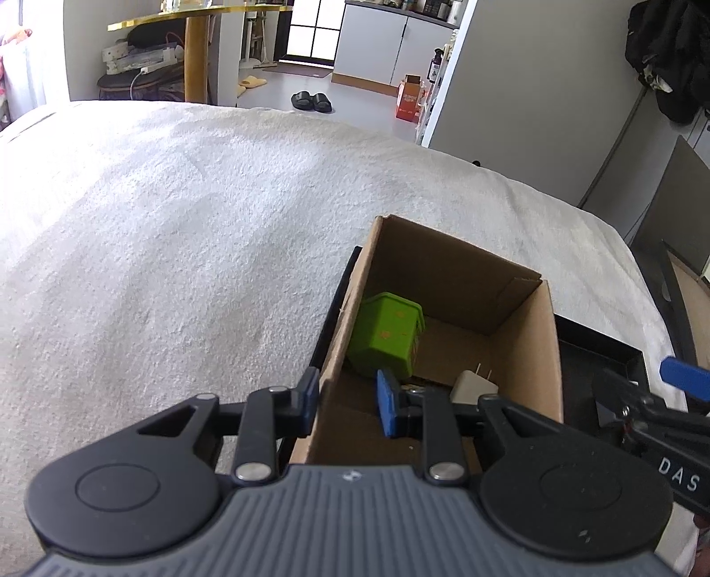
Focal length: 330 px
Relative to the camera, the white plug adapter @ <473, 386> sits at a depth of twenty-five centimetres.
The distance between the camera and the black tray @ <595, 355> comes out to thirty-four centimetres.
Between point <515, 51> and the green box @ <386, 340>, the more distant from the lens is point <515, 51>.
In camera coordinates, the open cardboard box @ <548, 355> has a depth of twenty-one centimetres.
The 3D distance between the open cardboard box @ <548, 355> and the bed cover @ <178, 244> comes to thirty-seven centimetres.
